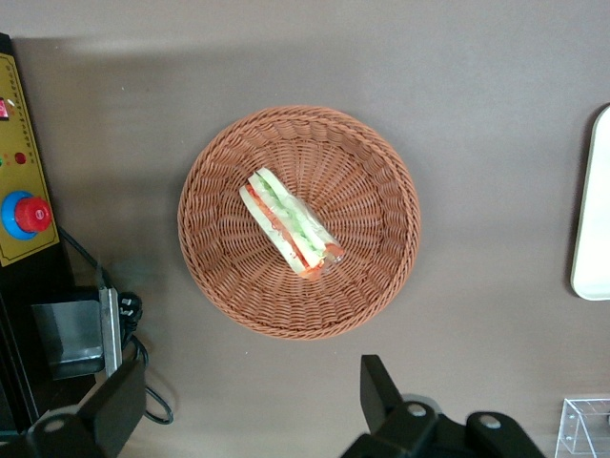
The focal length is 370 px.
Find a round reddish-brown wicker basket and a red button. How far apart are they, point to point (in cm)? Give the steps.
Round reddish-brown wicker basket: at (371, 286), depth ≈ 48.2 cm
Red button: at (30, 215), depth ≈ 42.9 cm
Gap in the image plane ≈ 41.7 cm
Depth gap = 48.2 - 42.9 = 5.3 cm
Straight-line distance = √(gap in the image plane² + depth gap²) = √(41.7² + 5.3²) = 42.0 cm
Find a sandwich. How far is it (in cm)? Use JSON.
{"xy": [289, 221], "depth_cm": 40.6}
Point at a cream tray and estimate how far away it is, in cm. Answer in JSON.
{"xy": [593, 229], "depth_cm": 49.1}
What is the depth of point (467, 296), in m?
0.524
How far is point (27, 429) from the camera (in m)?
0.438
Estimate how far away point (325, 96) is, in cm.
45.9
